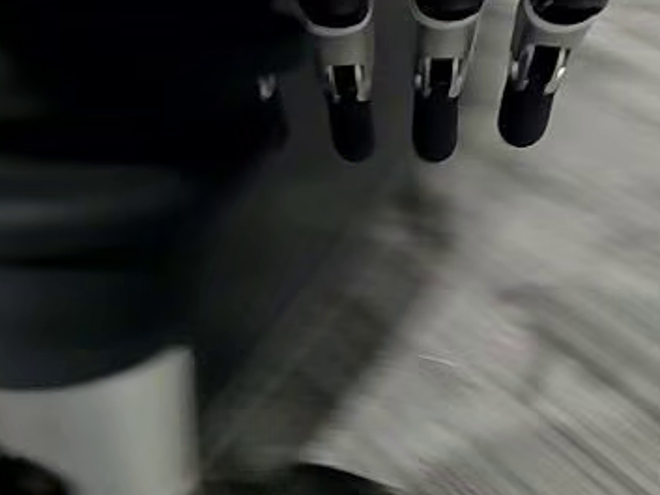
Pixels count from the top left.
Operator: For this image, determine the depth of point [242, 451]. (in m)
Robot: The camera is 0.608 m from point [242, 451].
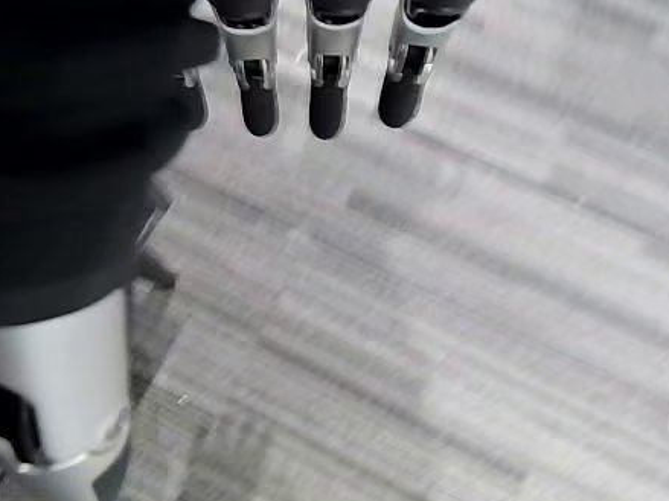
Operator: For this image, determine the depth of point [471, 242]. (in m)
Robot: The camera is 0.648 m from point [471, 242].
